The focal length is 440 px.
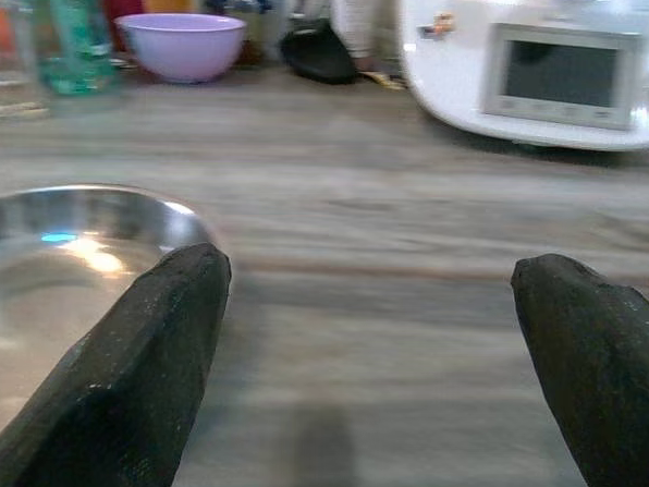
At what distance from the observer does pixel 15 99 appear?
0.39 metres

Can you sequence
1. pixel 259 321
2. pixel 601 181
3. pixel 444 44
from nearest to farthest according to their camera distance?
pixel 259 321 < pixel 601 181 < pixel 444 44

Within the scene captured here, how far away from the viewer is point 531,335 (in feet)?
0.30

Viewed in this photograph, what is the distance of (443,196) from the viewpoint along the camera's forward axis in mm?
286

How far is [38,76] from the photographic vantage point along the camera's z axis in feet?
1.32

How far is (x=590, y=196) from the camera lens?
0.30 metres

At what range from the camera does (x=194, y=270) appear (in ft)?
0.27

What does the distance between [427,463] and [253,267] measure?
11.7 centimetres

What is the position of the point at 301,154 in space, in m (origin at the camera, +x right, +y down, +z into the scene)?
(-0.018, -0.068, 0.337)

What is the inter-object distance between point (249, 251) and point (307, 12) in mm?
454

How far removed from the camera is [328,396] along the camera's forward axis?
0.15 m

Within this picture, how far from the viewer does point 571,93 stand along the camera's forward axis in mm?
354

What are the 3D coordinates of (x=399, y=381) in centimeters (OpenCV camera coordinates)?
(2.7, 5.0, 16.1)

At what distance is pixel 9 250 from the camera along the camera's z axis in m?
0.20

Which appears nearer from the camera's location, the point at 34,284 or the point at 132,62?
the point at 34,284

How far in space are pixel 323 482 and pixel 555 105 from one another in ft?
1.13

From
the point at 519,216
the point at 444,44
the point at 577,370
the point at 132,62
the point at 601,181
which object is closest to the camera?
the point at 577,370

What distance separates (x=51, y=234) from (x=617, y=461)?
221 mm

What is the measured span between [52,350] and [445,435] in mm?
142

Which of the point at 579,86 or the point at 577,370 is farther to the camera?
the point at 579,86

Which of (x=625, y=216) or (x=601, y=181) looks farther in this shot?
(x=601, y=181)

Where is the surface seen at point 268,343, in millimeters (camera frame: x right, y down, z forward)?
(-22, 39, 174)
